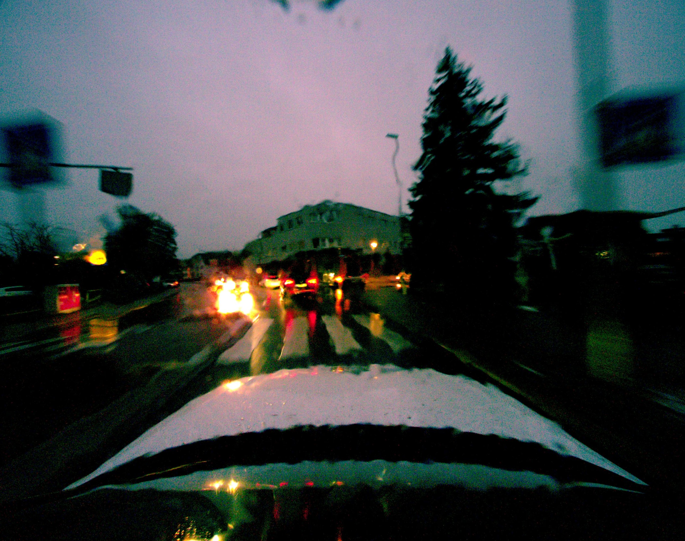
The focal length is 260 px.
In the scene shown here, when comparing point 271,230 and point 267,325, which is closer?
point 267,325

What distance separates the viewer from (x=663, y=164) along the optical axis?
3032 mm

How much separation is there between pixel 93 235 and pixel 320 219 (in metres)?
31.5

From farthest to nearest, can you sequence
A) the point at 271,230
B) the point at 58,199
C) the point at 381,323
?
the point at 271,230
the point at 381,323
the point at 58,199

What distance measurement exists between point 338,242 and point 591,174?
105 feet

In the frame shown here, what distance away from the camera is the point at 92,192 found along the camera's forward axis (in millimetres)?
3319

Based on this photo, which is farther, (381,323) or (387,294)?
(387,294)

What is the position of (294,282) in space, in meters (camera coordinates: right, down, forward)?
(-2.78, 0.69, 13.45)

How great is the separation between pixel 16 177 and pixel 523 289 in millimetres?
11763

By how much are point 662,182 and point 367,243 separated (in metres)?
36.2

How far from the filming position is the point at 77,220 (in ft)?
11.1

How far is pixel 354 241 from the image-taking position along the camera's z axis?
36.4 m

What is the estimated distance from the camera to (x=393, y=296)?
12711 mm

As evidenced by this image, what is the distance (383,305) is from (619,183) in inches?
304

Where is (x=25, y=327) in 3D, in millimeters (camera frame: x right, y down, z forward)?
(-11676, 2100, 9301)

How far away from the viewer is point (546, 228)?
62.3ft

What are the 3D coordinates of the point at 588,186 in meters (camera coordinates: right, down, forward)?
(2.84, -0.96, 3.02)

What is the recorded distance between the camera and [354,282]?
26.5m

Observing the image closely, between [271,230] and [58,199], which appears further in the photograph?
[271,230]

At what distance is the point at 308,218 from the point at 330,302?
11741 mm

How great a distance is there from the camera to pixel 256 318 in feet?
27.7

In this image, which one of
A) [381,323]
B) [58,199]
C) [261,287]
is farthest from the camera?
[261,287]

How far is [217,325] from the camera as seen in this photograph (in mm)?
7814
